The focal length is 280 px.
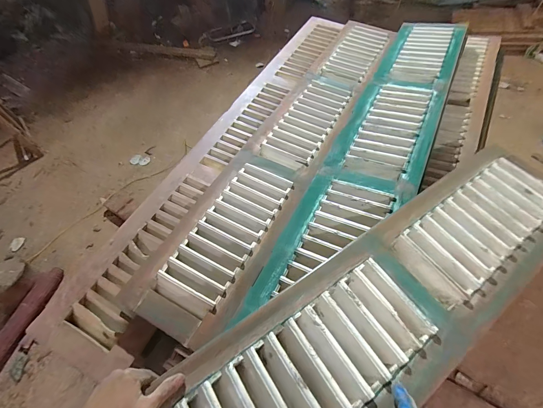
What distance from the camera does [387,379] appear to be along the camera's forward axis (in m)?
0.46

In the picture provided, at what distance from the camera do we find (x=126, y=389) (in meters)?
0.41

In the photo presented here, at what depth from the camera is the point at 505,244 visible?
62.1 cm

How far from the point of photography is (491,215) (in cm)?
67.3

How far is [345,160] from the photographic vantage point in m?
0.85

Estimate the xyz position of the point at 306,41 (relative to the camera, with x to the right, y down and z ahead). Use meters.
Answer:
(0.184, -0.849, 1.461)

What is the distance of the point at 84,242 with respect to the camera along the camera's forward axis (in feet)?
6.14

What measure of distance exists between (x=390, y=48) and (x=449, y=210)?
1.00 meters

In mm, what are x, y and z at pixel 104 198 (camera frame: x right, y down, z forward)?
(-1184, -39, 1982)

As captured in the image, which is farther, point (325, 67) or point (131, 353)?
point (325, 67)

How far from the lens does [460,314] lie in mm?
536

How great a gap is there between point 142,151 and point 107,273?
1.78 m

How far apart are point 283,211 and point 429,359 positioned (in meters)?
0.49

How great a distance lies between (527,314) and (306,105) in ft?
4.80

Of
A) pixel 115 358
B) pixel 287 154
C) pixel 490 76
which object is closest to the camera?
pixel 115 358

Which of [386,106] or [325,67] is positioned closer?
[386,106]

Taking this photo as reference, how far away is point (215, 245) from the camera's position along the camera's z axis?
30.25 inches

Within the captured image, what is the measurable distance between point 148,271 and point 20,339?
1371mm

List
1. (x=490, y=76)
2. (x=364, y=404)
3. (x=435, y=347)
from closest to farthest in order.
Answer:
(x=364, y=404) < (x=435, y=347) < (x=490, y=76)

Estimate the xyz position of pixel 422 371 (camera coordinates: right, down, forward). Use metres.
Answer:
(0.259, 0.289, 0.481)

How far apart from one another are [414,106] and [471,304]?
706mm

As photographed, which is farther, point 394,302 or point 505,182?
point 505,182

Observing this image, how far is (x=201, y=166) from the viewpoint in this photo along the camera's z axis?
3.255ft
